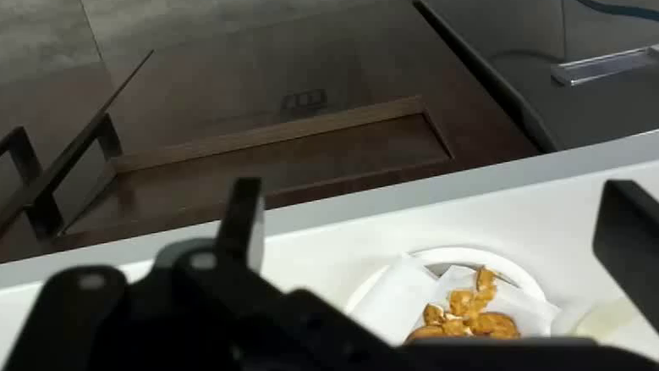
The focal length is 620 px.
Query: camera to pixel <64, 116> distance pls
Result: 33.9 in or so.
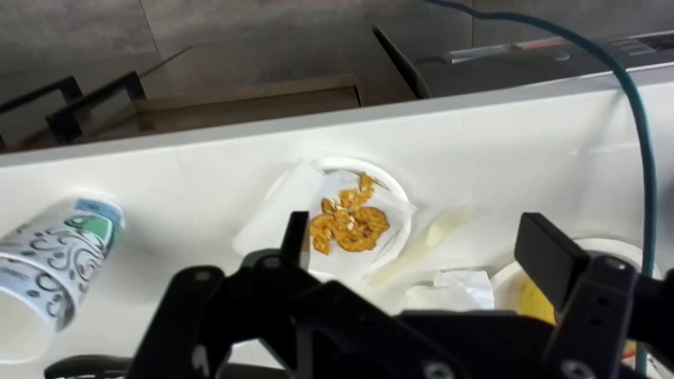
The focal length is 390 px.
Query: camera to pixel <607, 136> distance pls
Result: 14.2 in or so.
